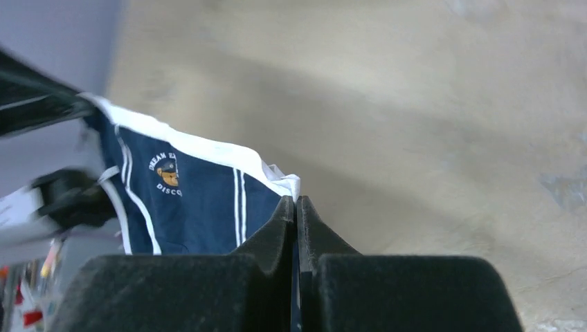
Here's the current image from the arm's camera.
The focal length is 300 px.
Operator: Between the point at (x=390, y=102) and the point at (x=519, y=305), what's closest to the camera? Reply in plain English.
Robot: The point at (x=519, y=305), it seems.
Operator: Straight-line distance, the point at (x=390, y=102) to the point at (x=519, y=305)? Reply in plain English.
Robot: That's roughly 0.206 meters.
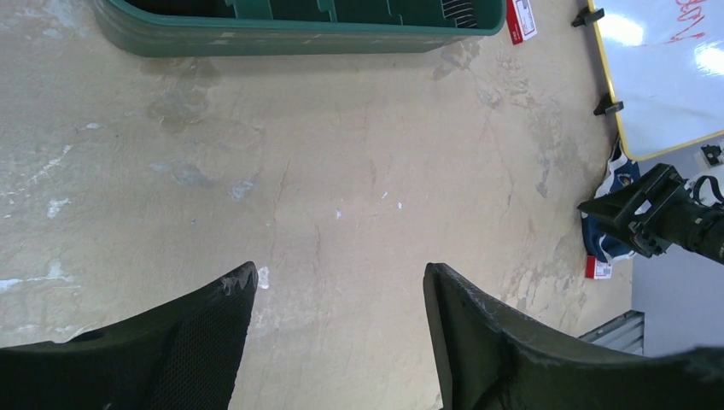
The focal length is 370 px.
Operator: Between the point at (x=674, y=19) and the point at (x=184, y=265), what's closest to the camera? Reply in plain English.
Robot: The point at (x=184, y=265), it seems.
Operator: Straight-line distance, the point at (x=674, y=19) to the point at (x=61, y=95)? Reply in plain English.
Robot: That's roughly 0.735 meters.
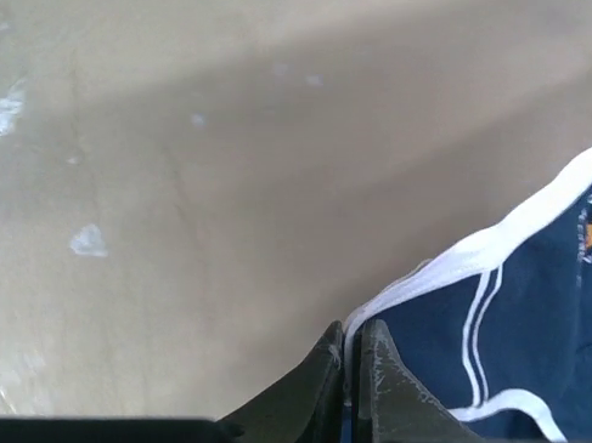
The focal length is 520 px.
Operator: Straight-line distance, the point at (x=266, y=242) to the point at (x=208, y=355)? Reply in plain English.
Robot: That's roughly 0.074 meters.
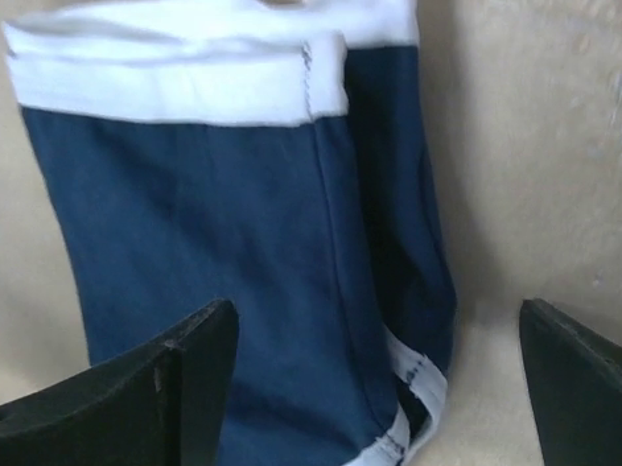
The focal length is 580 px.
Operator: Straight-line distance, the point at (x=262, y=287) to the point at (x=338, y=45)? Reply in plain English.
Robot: That's roughly 0.074 meters.
